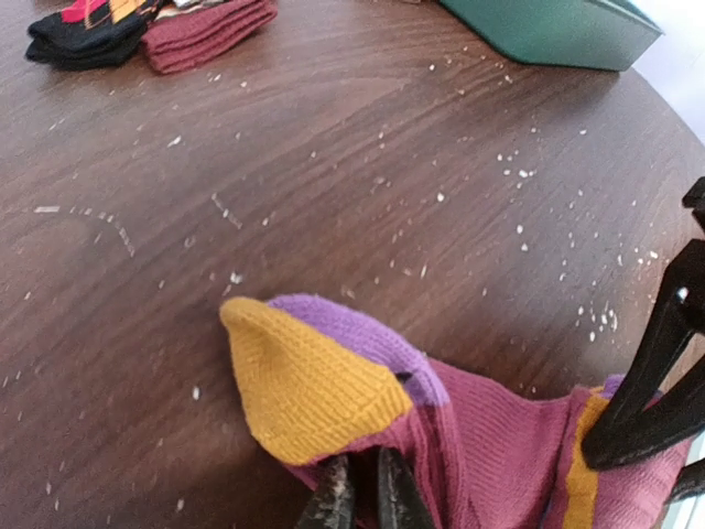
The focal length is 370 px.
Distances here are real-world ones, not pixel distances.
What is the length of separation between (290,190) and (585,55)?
327 millimetres

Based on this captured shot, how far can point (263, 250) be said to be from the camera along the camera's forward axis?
12.5cm

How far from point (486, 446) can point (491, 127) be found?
0.168m

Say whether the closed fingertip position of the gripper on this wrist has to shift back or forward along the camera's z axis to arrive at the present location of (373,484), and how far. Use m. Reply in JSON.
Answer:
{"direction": "back", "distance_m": 0.020}

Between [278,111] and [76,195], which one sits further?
[278,111]

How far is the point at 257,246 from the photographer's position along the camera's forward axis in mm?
125

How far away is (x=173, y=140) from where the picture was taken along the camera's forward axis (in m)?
0.136

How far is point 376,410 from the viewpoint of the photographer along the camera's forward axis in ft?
0.249

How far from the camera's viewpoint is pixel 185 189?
12.8 centimetres

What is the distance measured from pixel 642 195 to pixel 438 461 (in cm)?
25.1

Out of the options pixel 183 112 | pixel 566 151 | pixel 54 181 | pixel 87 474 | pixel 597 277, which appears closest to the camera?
pixel 87 474

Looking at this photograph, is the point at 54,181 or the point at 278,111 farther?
the point at 278,111

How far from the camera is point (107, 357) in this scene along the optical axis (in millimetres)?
96

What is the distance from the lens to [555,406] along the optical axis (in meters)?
0.116

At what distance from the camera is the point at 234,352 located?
3.59 inches

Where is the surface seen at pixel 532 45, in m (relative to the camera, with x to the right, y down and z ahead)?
(0.132, -0.177, 0.228)

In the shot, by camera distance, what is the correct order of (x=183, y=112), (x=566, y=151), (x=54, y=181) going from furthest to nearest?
(x=566, y=151)
(x=183, y=112)
(x=54, y=181)

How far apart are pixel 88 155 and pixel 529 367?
20.1cm

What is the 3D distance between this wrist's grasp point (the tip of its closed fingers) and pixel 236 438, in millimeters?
38

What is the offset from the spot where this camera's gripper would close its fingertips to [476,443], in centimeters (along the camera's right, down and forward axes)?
(3.4, 0.0, 1.0)

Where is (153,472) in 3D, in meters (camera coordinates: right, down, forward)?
(-0.061, 0.058, 0.086)

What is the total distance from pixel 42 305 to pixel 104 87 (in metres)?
0.116

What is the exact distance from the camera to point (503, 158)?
182mm

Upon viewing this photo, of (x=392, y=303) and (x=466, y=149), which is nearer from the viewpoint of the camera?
(x=392, y=303)

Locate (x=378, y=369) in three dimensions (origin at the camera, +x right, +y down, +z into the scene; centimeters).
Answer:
(0.3, 2.0, 7.8)

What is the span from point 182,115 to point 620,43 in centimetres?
40.6

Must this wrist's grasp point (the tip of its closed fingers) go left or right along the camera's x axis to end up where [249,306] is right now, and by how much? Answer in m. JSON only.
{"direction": "left", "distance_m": 0.028}
